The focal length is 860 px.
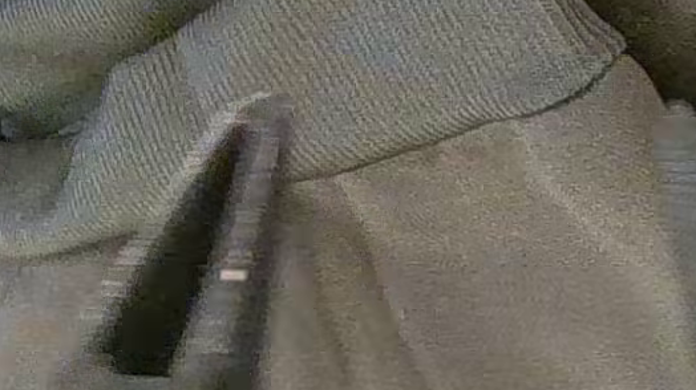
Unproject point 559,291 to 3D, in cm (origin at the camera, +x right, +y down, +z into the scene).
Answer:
(4.9, 2.2, 19.4)

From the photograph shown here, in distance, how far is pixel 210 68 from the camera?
200mm

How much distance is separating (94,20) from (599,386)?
0.530 ft

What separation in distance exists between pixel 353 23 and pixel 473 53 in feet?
0.090

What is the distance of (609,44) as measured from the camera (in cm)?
15.5

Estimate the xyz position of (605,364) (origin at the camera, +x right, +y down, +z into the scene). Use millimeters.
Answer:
(58, 38, 191)

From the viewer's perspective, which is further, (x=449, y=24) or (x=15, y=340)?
(x=15, y=340)

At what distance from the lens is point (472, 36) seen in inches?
6.58

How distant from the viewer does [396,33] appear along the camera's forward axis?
0.575 feet

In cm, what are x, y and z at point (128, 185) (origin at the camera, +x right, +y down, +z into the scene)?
(-5.4, -0.3, 21.8)

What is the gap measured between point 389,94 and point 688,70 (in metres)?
0.061

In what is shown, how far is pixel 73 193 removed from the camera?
23.0cm

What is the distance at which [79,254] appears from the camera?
0.805 feet

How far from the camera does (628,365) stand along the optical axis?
18.7 cm

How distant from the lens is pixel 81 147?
0.227 meters

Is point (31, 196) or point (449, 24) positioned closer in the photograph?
point (449, 24)

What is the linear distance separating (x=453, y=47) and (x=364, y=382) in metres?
0.094

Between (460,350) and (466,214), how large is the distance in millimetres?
34

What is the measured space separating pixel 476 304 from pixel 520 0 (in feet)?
0.261

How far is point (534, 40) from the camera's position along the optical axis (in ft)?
0.525
